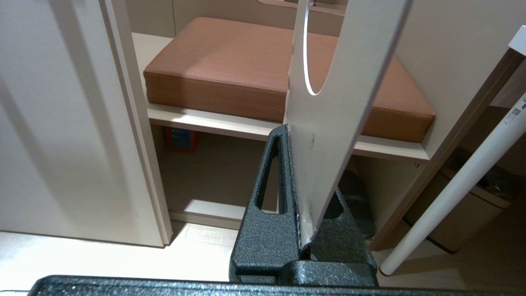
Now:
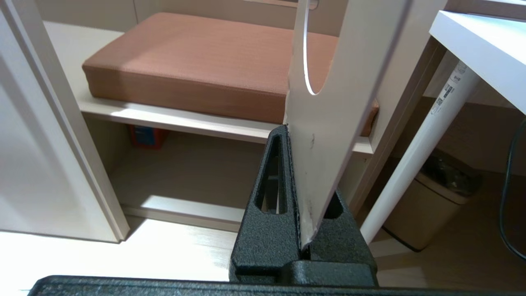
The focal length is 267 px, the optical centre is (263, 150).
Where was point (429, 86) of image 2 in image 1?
[497, 95]
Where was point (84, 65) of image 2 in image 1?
[145, 72]
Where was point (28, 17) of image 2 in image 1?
[121, 28]
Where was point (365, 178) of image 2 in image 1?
[418, 183]
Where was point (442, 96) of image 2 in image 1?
[519, 107]
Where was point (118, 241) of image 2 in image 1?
[163, 246]
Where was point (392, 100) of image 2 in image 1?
[454, 109]
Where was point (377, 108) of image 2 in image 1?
[433, 116]
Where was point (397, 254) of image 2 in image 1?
[433, 256]
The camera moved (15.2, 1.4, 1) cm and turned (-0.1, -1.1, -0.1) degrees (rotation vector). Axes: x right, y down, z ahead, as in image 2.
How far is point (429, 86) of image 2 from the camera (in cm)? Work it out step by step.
Match in image 1: (497, 95)
Lens distortion: small
Without the rotation = (497, 95) rotated by (0.1, 1.1, 0.1) degrees = (506, 94)
Disparity in x = 506 - 429 = 77 px
Pixels from centre = 506 - 263 = 243 px
Depth = (focal length * move right - pixels from centre * move ahead) / disparity = (267 * 15.2 - 243 * 1) / 77 = (4058.4 - 243) / 77 = 3815.4 / 77 = 49.6 cm
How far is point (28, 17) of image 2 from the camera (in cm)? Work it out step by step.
Match in image 1: (121, 28)
Lens distortion: small
Without the rotation = (121, 28) rotated by (0.1, 1.1, 0.1) degrees = (128, 28)
Disparity in x = 128 - 28 = 100 px
Pixels from centre = 128 - 263 = -135 px
Depth = (focal length * move right - pixels from centre * move ahead) / disparity = (267 * 15.2 - (-135) * 1) / 100 = (4058.4 - (-135)) / 100 = 4193.4 / 100 = 41.9 cm
